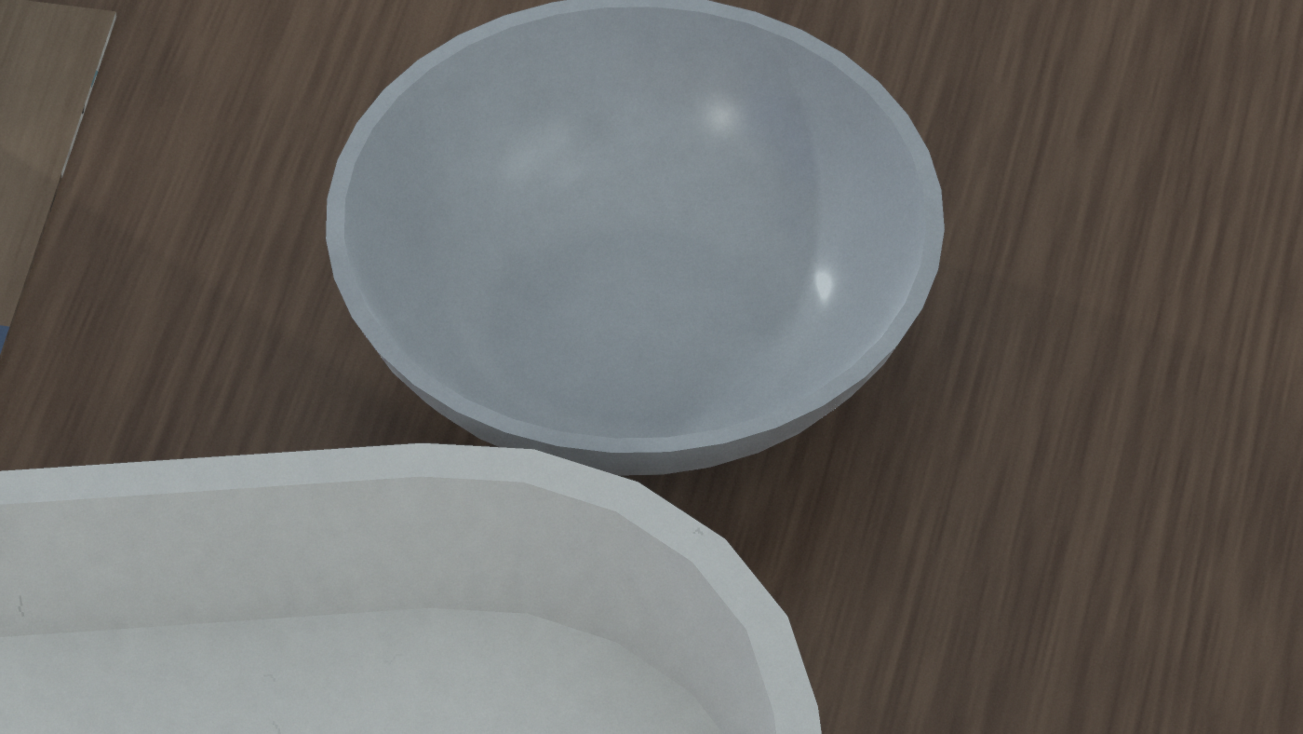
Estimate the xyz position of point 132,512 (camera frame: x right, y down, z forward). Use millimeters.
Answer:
(-81, 23, 759)

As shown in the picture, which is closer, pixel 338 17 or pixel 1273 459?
pixel 1273 459

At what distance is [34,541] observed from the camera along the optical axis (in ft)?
2.500

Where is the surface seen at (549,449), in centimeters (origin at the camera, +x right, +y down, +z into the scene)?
(-1.6, 1.3, 77.4)

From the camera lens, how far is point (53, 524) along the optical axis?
0.759 meters

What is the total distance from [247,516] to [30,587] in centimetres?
3.8

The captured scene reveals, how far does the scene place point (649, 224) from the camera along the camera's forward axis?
83.8 centimetres

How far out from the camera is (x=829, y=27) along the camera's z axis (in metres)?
0.874

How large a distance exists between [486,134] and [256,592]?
10.1cm

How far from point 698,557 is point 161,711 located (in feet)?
0.299

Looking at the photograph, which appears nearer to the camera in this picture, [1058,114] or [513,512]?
[513,512]

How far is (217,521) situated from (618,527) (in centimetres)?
6.3

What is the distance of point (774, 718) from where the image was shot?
72.8cm

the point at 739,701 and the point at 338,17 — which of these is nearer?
the point at 739,701

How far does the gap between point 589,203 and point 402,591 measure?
93 millimetres

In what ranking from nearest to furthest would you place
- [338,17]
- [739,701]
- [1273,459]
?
[739,701], [1273,459], [338,17]

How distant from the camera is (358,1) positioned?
0.878 m

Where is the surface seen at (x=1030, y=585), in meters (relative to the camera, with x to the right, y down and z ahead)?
(0.062, 0.035, 0.792)

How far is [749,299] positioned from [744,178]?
24 mm

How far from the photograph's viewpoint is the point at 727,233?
0.836 m

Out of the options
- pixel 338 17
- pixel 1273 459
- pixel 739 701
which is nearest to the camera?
pixel 739 701

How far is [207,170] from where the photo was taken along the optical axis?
85.1cm

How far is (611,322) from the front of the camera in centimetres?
82.3
